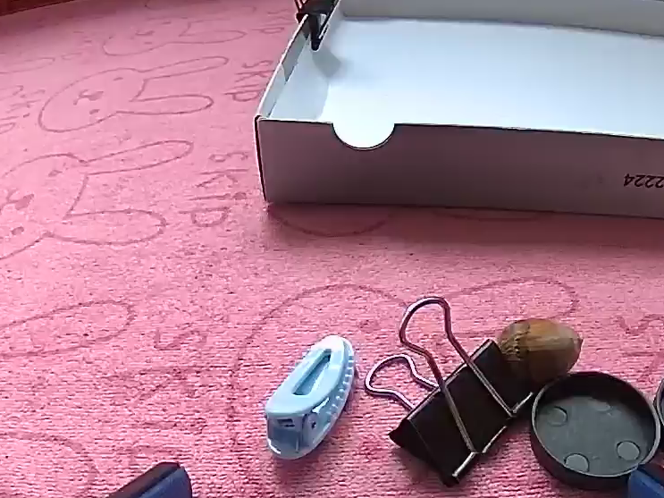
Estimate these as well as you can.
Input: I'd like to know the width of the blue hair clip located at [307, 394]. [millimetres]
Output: 17 millimetres.
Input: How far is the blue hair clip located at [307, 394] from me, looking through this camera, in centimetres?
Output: 16.6 centimetres.
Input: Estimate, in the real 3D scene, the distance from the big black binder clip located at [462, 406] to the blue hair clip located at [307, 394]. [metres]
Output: 0.039 metres.
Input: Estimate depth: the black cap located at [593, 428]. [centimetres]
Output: 16.7 centimetres.
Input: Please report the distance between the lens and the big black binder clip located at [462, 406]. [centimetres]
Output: 16.2 centimetres.
